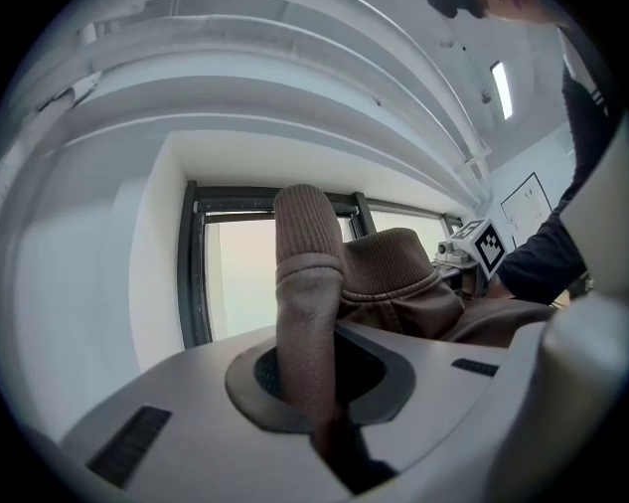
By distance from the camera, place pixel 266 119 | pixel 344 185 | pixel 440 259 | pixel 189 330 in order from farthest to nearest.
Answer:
pixel 344 185, pixel 266 119, pixel 189 330, pixel 440 259

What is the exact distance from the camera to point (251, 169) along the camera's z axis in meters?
0.555

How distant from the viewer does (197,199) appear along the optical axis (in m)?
0.529

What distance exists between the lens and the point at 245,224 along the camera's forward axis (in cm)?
65.5

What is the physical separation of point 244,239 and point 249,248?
48 millimetres

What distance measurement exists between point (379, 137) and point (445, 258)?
88.1cm

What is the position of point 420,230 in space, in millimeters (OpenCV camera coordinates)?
(1057, -210, 1300)

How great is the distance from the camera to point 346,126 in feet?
2.107

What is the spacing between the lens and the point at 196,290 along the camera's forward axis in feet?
1.499

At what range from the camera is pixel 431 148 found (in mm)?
782

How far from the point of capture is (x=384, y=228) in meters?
1.034

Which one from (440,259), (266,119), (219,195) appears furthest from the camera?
(219,195)

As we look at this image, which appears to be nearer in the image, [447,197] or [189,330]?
[189,330]

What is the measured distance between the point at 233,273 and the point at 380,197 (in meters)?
1.028

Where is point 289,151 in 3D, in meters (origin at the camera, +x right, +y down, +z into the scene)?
(-0.095, -0.380, 0.502)

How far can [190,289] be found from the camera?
44.4cm

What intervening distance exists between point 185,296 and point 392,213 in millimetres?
1390

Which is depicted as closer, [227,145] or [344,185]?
[227,145]

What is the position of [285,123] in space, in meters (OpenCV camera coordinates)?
(-0.117, -0.517, 0.489)

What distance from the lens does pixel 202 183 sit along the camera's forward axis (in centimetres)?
54.4

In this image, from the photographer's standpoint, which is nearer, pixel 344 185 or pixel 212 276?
pixel 212 276

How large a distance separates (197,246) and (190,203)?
0.184 m

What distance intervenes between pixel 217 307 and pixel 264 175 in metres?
0.601
